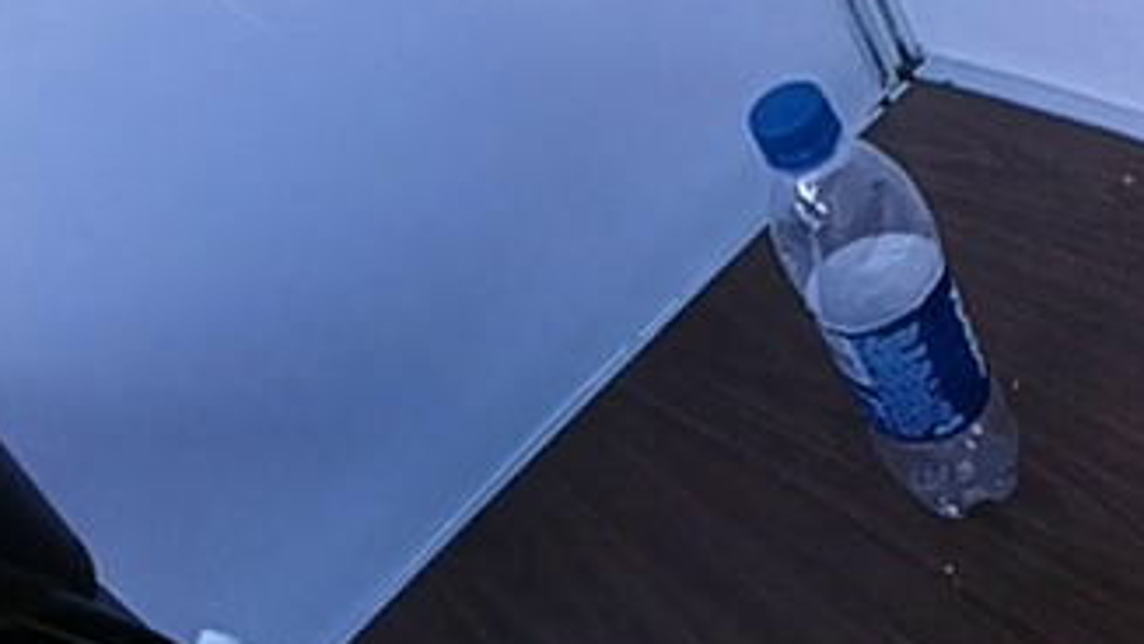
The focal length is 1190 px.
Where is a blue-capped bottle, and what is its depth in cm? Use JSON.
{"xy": [851, 218], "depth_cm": 42.6}
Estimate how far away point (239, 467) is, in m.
0.681
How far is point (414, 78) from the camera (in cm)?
65.0
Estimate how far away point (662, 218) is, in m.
0.784
